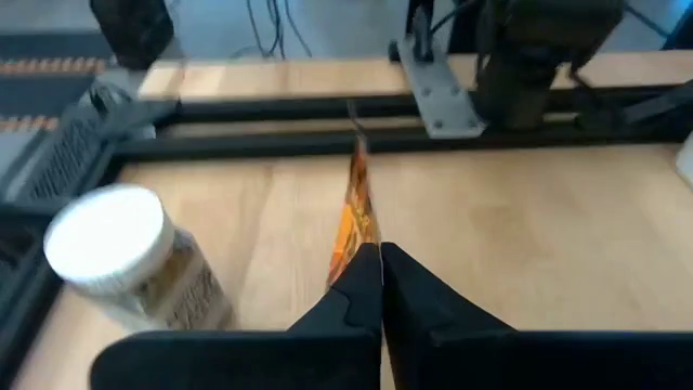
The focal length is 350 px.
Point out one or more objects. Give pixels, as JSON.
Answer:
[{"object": "upright orange sachet", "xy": [354, 211]}]

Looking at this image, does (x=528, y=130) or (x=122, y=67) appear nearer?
(x=528, y=130)

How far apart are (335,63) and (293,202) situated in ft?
0.70

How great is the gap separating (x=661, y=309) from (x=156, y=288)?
303 millimetres

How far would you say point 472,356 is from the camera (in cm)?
4.6

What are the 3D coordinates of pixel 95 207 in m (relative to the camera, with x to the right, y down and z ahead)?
(-0.111, 0.004, 0.152)

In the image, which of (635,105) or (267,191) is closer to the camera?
(267,191)

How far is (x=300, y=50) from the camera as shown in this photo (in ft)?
7.06

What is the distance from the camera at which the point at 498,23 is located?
0.864 feet

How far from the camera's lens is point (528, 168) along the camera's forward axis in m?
0.31

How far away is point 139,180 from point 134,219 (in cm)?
18.2

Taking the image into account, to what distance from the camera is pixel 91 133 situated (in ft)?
1.04

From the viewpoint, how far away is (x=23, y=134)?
5.383ft

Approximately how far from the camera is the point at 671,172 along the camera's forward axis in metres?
0.31

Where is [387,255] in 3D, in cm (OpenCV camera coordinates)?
(1.0, 1.5, 9.2)

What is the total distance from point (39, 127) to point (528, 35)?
2167 millimetres

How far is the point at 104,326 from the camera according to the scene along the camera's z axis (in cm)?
22.3
